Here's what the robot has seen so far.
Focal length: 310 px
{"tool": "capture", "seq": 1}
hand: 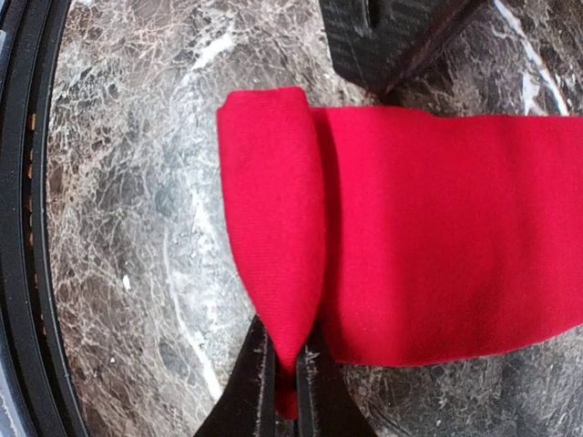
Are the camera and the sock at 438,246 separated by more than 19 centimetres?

nope

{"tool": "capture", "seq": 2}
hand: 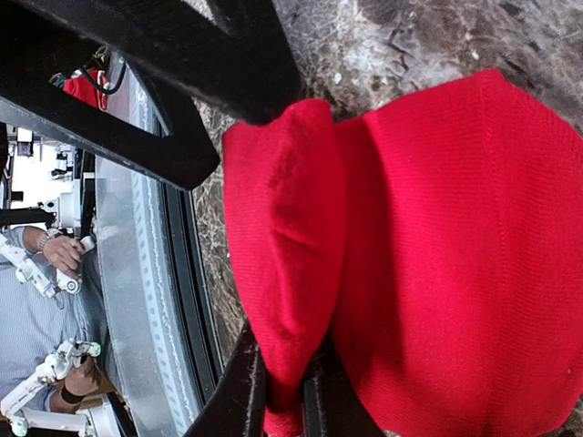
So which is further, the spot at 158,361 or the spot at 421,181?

That would be the spot at 158,361.

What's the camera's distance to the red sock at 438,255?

6.0 centimetres from the camera.

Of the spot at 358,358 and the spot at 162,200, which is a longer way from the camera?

The spot at 162,200 sits farther back.

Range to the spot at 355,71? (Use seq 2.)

About 7.6 centimetres from the camera.

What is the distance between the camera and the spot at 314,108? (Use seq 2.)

6.9 centimetres from the camera.

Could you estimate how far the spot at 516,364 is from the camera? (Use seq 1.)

Depth: 8.6 centimetres.

